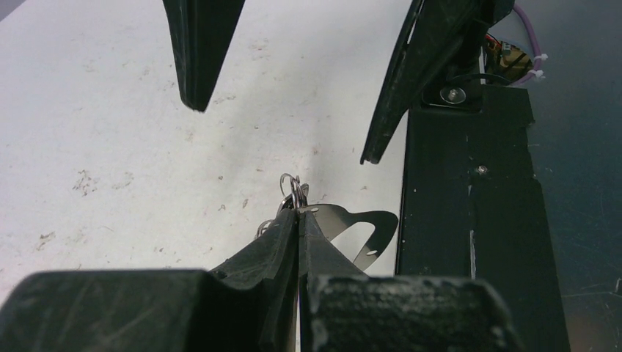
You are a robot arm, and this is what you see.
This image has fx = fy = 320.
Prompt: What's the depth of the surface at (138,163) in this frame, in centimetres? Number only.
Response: 36.7

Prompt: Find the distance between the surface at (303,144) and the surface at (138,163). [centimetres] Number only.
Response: 19.3

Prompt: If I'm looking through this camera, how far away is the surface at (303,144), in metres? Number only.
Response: 0.367

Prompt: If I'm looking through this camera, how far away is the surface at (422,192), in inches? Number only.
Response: 12.8

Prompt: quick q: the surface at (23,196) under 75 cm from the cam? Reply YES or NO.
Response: YES

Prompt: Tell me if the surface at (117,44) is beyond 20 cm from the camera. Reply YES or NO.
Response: YES

